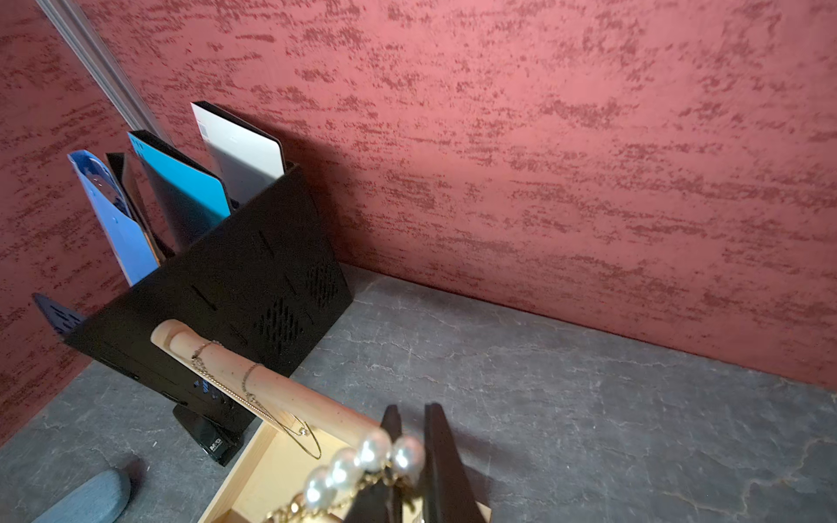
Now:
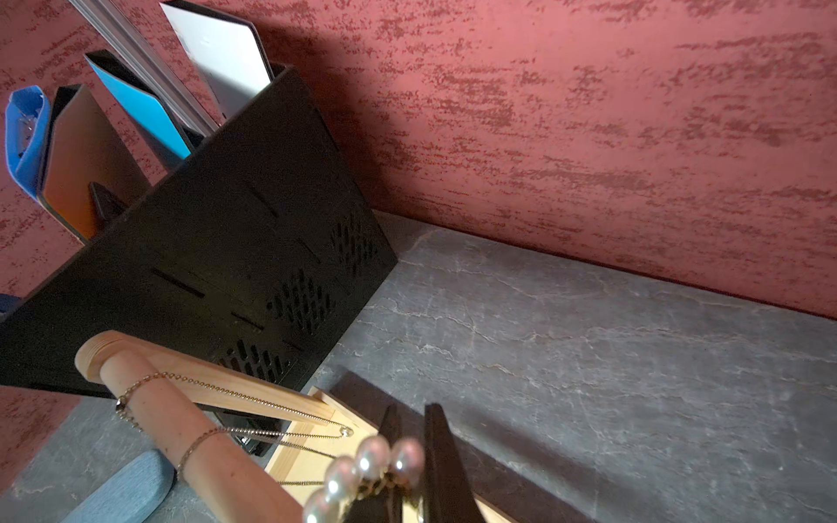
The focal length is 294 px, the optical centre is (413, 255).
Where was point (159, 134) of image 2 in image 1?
[198, 197]
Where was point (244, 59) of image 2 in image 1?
[265, 156]
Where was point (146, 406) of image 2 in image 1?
[214, 355]
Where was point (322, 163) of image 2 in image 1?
[308, 223]
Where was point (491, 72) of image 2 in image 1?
[420, 178]
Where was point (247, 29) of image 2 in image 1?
[275, 143]
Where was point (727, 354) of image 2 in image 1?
[569, 360]
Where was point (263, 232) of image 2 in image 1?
[263, 267]
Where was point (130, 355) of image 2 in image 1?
[191, 333]
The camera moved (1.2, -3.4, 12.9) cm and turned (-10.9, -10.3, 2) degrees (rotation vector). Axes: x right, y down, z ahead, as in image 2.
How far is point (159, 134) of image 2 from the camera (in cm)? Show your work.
Same point in image 1: (198, 197)
Lens distortion: small
With the camera's turn undone = (198, 197) rotated by (10.9, 10.3, -2) degrees = (259, 152)
Disparity in x = 259 - 159 = 100 px
Pixels from centre = 259 - 413 = -154 px
Depth = (focal length × move right - pixels from centre × move ahead) / disparity = (294 × 1.2 - (-154) × 12.9) / 100 = (352.8 - (-1986.6)) / 100 = 2339.4 / 100 = 23.4 cm
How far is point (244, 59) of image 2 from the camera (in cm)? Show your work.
Same point in image 1: (265, 156)
Lens distortion: small, but non-square pixels can throw off triangulation
Depth ≈ 23.2 cm
